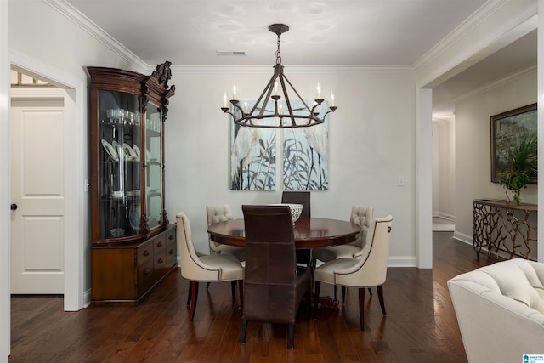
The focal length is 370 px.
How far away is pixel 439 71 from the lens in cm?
411

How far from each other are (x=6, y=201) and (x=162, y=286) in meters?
2.38

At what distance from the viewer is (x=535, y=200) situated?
4.95 meters

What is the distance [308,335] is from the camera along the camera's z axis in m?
2.79

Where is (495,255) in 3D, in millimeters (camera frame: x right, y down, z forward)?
(3164, 1045, 5238)

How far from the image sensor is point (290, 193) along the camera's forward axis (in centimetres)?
435

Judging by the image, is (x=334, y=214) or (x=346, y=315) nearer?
(x=346, y=315)

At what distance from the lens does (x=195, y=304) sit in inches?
123

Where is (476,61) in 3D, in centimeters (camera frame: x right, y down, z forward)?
(197, -115, 357)

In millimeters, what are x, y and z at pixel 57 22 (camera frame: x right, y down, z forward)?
(-1745, -1293, 3016)

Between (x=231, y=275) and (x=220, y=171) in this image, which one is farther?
(x=220, y=171)

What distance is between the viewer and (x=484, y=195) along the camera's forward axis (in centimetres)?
607

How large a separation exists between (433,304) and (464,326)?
2.00 m

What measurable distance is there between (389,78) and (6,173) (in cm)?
437

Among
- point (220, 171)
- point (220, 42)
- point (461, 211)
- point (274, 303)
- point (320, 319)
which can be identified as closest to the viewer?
point (274, 303)

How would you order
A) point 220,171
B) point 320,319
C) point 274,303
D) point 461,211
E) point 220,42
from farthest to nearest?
point 461,211, point 220,171, point 220,42, point 320,319, point 274,303

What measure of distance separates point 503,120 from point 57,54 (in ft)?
18.9

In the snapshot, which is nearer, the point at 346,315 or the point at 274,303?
the point at 274,303

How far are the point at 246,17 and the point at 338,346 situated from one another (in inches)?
110

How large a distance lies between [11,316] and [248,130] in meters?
3.12

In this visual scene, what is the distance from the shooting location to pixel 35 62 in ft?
8.93

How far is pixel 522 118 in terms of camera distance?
5.14 meters

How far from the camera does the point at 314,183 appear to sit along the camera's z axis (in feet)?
15.9
